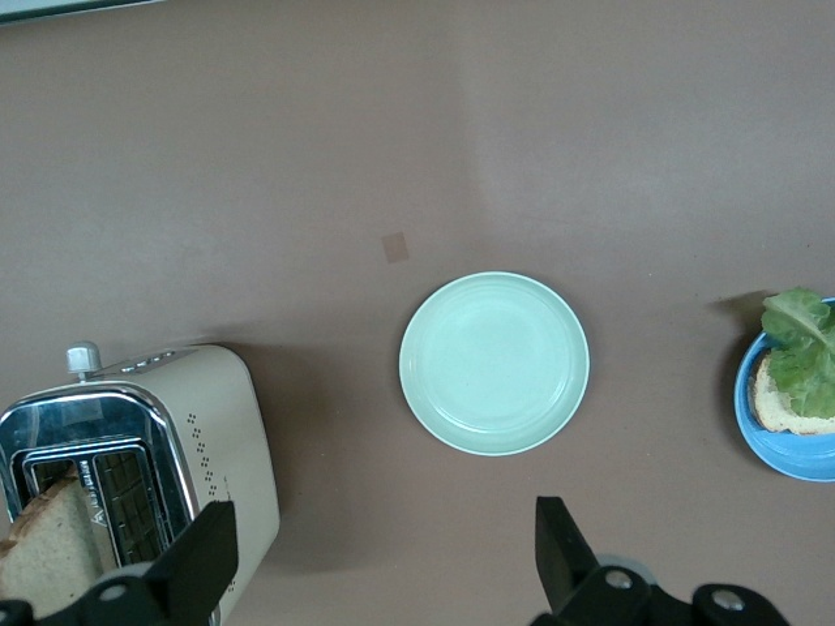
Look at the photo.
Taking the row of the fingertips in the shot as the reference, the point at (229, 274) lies above it.
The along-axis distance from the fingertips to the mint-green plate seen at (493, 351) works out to 38.4 centimeters.
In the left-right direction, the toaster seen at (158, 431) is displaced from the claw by 19.6 centimeters to the left.
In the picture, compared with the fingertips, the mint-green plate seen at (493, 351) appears higher.
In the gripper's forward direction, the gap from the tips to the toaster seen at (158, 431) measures 22.6 centimeters.
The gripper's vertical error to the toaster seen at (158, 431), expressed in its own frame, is 4.6 centimeters down.
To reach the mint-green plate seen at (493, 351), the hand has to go right.
